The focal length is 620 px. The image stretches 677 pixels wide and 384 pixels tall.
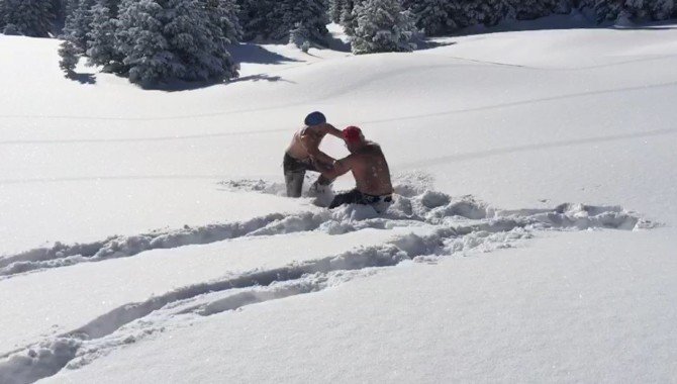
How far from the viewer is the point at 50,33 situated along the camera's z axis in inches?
1811

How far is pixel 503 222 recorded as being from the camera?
195 inches

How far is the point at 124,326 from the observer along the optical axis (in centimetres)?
332

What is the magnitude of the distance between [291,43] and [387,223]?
2771 cm

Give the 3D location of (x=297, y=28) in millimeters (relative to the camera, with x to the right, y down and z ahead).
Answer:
(-2145, -8554, 32281)

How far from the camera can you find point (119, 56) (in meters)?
19.9

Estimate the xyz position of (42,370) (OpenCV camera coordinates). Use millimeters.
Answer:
(-1404, 847, 2926)

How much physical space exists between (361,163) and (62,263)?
8.51 feet

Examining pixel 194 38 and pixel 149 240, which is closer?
pixel 149 240

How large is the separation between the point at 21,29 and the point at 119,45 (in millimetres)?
27006

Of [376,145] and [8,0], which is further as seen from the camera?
[8,0]

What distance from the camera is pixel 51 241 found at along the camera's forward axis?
15.3 feet

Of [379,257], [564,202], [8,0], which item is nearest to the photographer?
[379,257]

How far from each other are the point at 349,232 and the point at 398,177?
68.5 inches

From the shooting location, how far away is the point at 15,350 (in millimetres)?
3018

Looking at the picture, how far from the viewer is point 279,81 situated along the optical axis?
525 inches

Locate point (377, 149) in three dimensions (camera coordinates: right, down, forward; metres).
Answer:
(0.35, -0.39, 5.61)

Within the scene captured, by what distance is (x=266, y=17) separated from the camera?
36.7m

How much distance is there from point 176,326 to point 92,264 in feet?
4.66

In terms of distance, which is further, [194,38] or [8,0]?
[8,0]

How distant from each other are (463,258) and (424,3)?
31226 millimetres

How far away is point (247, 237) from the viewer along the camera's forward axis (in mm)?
4844

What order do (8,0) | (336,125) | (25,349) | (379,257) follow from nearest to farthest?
(25,349)
(379,257)
(336,125)
(8,0)
